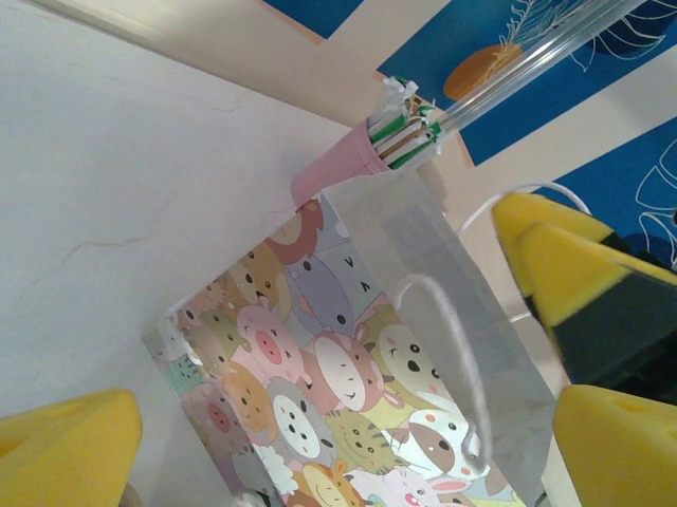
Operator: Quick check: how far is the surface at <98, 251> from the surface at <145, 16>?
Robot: 33.6cm
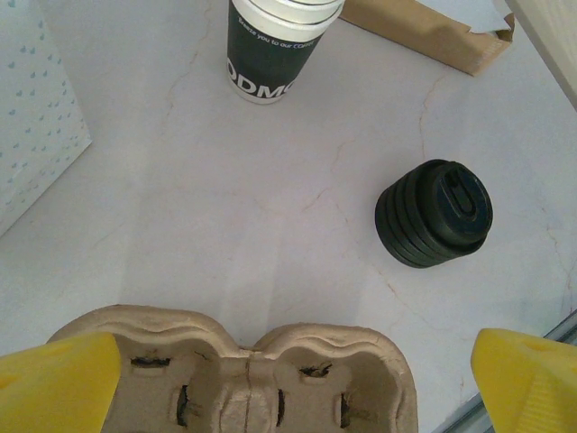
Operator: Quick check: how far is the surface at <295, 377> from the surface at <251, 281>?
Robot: 8.1cm
